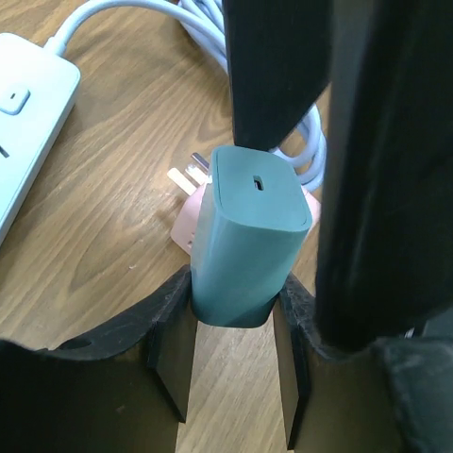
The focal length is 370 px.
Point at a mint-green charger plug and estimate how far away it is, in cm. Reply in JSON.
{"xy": [255, 216], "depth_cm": 9.4}
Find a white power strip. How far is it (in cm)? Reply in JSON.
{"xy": [8, 110], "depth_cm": 18.0}
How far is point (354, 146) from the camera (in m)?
0.037
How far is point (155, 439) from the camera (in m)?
0.082
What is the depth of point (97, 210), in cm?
21.1
